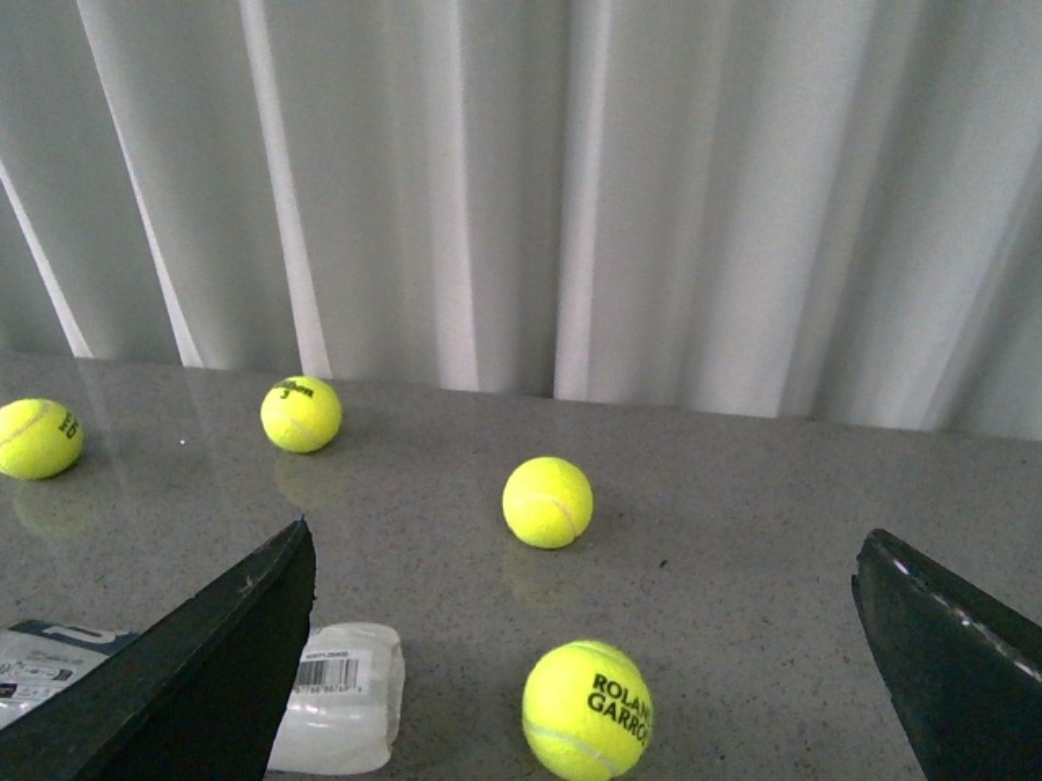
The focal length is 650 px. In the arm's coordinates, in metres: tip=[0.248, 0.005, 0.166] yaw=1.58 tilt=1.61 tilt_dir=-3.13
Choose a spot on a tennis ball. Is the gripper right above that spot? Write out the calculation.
Tennis ball: at (588, 711)
Going straight down, the gripper lands: below the image
Error right in the image ≈ 0.020 m
Error up in the image ≈ 0.124 m
Image right, in the arm's axes = (cos(yaw), sin(yaw)) = (cos(1.58), sin(1.58)) = (-0.009, 1.000)
Image up, in the arm's axes = (-sin(yaw), cos(yaw)) = (-1.000, -0.009)
Move = error right × image right + error up × image up = 0.020 × (-0.009, 1.000) + 0.124 × (-1.000, -0.009) = (-0.124, 0.019) m
Target = tip + move = (0.248, 0.005) + (-0.124, 0.019) = (0.124, 0.024) m
Length of the move = √((-0.124)² + 0.019²) = 0.125 m
Lined up (within 0.02 m)? 0.125 ≥ 0.02, so no
